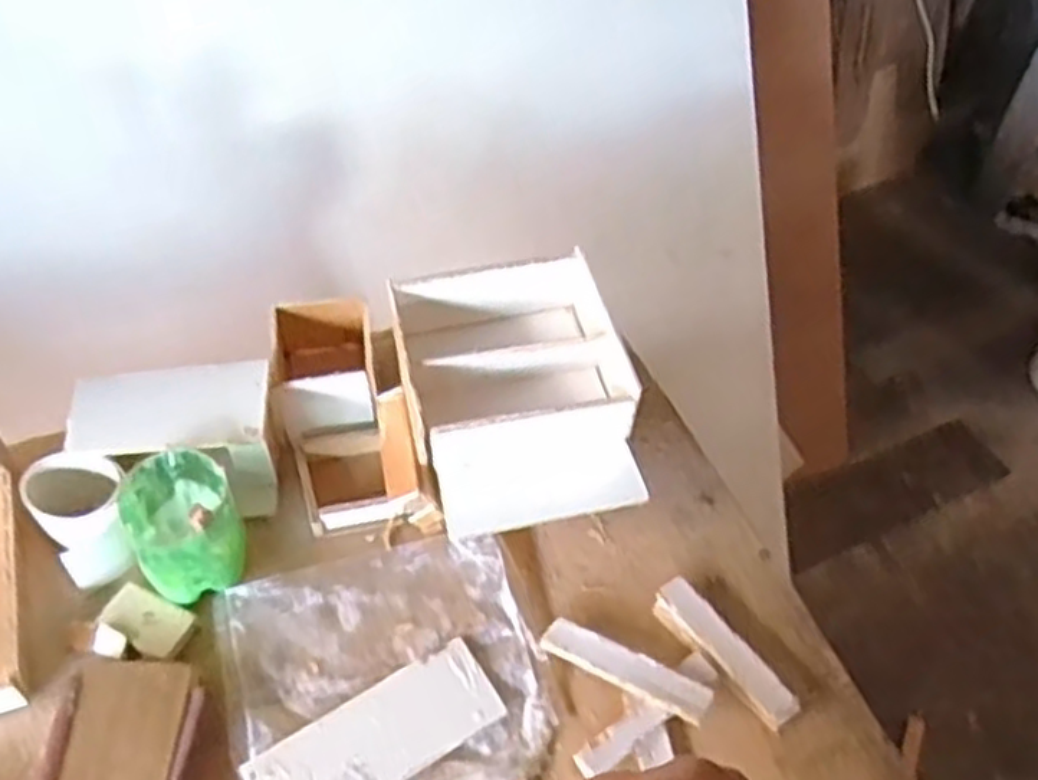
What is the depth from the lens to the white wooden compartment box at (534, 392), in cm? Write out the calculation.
Edges: (496, 266), (544, 523)
Actual size across the view: about 16.0 cm
Size in pixels = sqrt((544 - 496)^2 + (523 - 266)^2) = 261 px
Focal length: about 940 px
Distance from the camera = focal length * actual size / size in pixels = 940 * 16.0 / 261 = 57.6 cm
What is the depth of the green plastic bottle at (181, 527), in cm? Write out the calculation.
Edges: (158, 452), (210, 592)
Actual size across the view: about 8.0 cm
Size in pixels = sqrt((210 - 158)^2 + (592 - 452)^2) = 149 px
Distance from the camera = focal length * actual size / size in pixels = 940 * 8.0 / 149 = 50.5 cm
